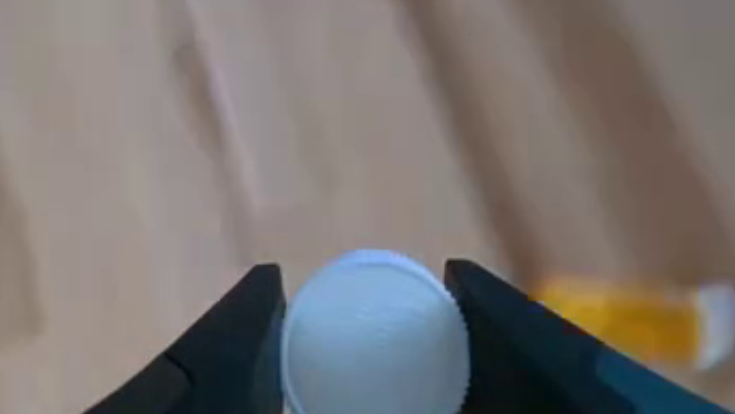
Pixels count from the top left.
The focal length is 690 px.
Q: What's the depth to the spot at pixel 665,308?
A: Maybe 25.9 centimeters.
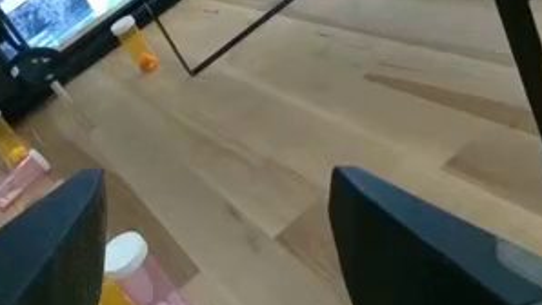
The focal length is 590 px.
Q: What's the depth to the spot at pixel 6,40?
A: Maybe 69.6 centimeters.
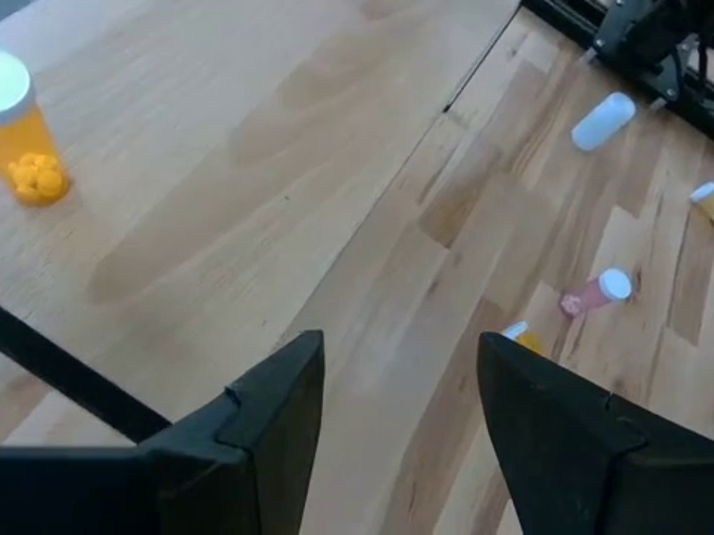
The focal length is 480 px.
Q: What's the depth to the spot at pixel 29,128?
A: Maybe 16.5 centimeters.
